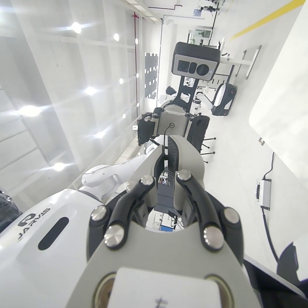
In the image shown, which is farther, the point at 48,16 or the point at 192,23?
the point at 192,23

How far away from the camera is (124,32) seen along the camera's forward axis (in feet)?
19.395

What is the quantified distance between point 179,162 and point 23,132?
545.9 cm

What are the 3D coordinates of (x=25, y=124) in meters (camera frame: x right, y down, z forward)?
(-3.651, -0.873, 4.037)

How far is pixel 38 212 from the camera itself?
37.4cm

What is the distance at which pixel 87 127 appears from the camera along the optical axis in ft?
18.856

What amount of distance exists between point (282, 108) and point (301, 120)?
0.092 meters

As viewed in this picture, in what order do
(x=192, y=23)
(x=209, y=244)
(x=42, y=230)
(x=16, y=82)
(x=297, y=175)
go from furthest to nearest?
1. (x=192, y=23)
2. (x=16, y=82)
3. (x=42, y=230)
4. (x=297, y=175)
5. (x=209, y=244)

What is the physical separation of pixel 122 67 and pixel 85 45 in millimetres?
2024

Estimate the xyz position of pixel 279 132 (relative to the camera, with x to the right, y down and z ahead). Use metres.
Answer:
(0.365, -0.063, 0.343)

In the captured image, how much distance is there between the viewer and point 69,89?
15.414 ft

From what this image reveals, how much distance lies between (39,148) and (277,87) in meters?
5.757

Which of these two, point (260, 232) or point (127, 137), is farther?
point (127, 137)

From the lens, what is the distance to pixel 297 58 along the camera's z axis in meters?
0.312

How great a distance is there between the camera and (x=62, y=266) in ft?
1.014

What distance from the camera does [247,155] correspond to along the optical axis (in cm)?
175.2

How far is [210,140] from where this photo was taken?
3865 mm
